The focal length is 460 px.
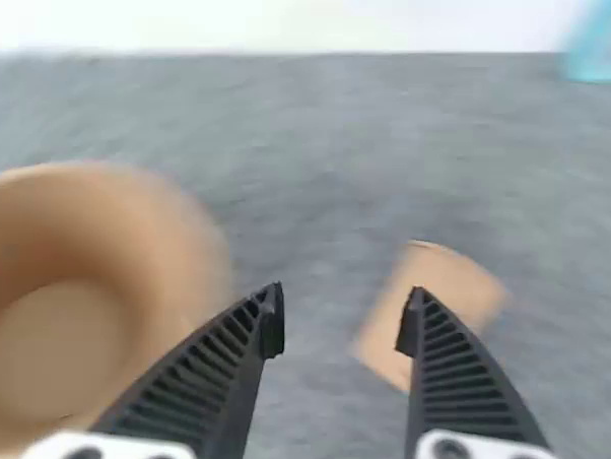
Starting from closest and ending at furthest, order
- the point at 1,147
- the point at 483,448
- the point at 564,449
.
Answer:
the point at 483,448 < the point at 564,449 < the point at 1,147

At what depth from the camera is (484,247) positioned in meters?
0.362

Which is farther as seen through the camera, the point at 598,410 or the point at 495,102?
the point at 495,102

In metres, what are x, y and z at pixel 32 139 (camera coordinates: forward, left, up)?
(0.386, 0.224, 0.074)

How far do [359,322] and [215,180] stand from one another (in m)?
0.161

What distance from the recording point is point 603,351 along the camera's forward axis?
337 mm

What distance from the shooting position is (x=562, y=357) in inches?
13.17

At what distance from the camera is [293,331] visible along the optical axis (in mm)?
333

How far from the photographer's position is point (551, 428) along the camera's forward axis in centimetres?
31.7

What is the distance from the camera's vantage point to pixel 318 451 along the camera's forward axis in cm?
30.8

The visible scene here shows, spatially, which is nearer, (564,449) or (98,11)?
(564,449)

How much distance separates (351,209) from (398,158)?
0.208ft

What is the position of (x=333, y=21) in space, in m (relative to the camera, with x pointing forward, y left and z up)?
(0.413, -0.025, 0.187)

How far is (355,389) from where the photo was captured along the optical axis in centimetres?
32.1

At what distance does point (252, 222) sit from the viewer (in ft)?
1.189

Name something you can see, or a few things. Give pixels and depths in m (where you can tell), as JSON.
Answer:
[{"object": "single brown paper cup", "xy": [466, 289], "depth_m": 0.278}, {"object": "blurred brown cup", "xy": [76, 320]}]

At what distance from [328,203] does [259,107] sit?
4.28 inches

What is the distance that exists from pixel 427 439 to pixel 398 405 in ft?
0.862
